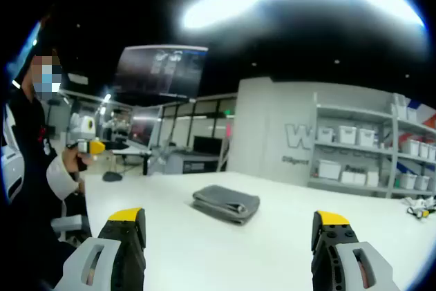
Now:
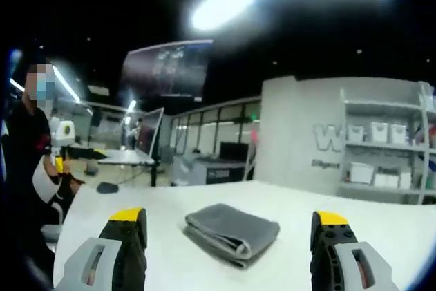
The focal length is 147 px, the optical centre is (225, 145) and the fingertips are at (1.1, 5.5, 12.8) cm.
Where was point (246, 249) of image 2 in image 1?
[243, 208]
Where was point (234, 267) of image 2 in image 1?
[233, 224]
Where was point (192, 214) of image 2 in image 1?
[197, 192]
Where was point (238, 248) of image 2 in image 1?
[238, 207]
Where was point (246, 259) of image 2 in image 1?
[243, 218]
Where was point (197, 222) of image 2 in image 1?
[203, 197]
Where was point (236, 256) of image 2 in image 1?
[236, 215]
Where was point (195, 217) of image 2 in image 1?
[201, 193]
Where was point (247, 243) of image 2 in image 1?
[243, 205]
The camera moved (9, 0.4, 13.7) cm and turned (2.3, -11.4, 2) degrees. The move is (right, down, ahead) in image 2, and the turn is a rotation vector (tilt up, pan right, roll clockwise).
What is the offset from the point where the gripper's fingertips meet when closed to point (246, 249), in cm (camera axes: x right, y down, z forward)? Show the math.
In image 1: (243, 208)
Lens distortion: too large to triangulate
Estimated depth: about 20.4 cm
Right of the camera: about 3.6 cm
Down from the camera: about 17.9 cm
From the fingertips = (right, down, depth) - fingertips = (3.6, 17.9, 20.4) - (1.1, 5.5, 12.8) = (2.5, 12.4, 7.6) cm
Would the fingertips close on that exact spot? no
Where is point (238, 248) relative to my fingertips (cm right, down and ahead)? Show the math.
In image 1: (238, 207)
Lens distortion: large, but it has little effect on this depth
Corrected for the turn = (238, 207) rotated by (-2.3, 11.4, -2) degrees = (271, 216)
Shift in x = 271 - 238 = 33 px
Pixels from centre = 271 - 225 = 46 px
Depth = (focal length * move right - pixels from centre * move ahead) / shift = (147 * 9 - 46 * 13.7) / 33 = (1323 - 630.2) / 33 = 692.8 / 33 = 21.0 cm
Right of the camera: about 2.2 cm
Down from the camera: about 18.1 cm
From the fingertips = (right, down, depth) - fingertips = (2.2, 18.1, 21.0) - (1.1, 5.5, 12.8) = (1.1, 12.6, 8.2) cm
Would the fingertips close on that exact spot? no
